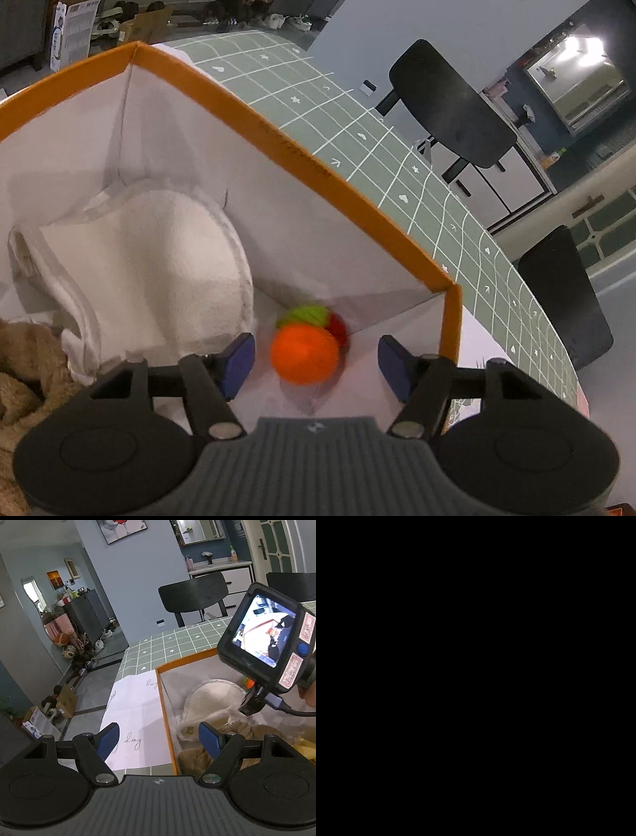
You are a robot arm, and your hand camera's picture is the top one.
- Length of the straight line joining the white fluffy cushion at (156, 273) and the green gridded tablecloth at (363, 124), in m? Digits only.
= 0.38
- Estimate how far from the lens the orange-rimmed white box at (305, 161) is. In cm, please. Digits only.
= 13
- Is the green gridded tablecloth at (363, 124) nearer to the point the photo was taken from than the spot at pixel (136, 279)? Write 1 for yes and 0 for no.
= 0
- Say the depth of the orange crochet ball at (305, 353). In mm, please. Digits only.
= 160
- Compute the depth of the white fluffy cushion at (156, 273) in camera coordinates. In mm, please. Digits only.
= 150
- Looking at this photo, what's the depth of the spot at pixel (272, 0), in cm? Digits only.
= 195
